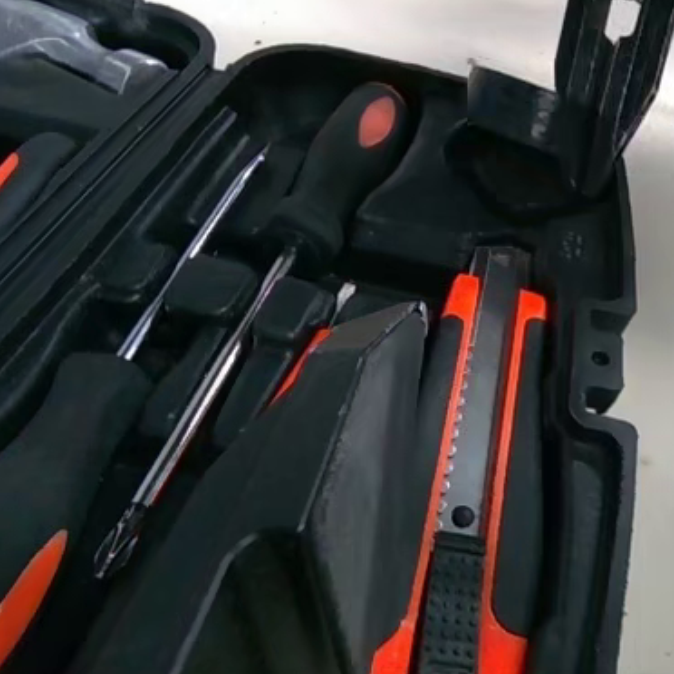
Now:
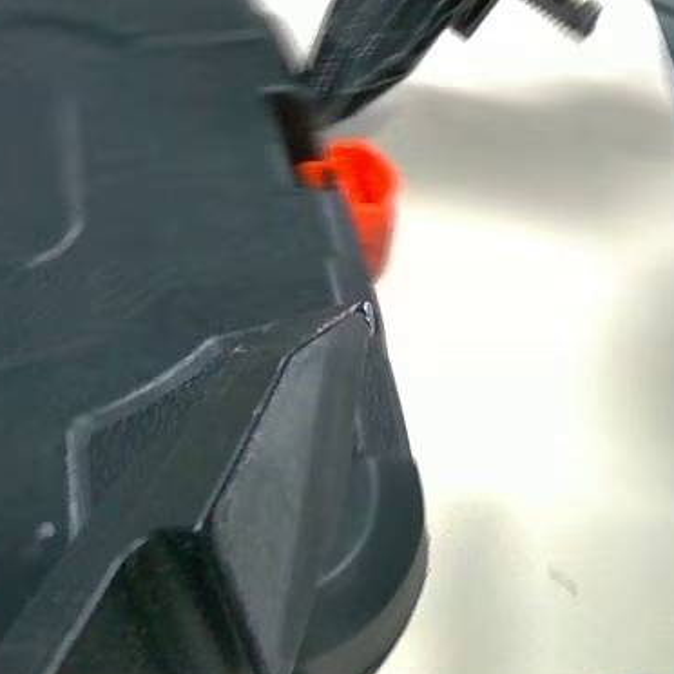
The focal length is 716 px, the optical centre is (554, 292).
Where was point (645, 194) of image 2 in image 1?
out of view
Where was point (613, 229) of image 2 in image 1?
out of view
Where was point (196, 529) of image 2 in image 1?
on the gripper
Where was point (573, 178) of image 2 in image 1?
out of view
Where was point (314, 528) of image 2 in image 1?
on the gripper
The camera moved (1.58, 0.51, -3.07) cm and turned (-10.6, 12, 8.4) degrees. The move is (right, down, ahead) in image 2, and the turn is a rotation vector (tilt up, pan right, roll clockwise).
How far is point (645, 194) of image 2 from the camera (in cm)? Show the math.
Same point in image 1: out of view, so can't triangulate
Depth by eye ≈ 28.4 cm
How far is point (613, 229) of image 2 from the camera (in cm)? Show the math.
Same point in image 1: out of view, so can't triangulate
Depth by eye ≈ 26.9 cm
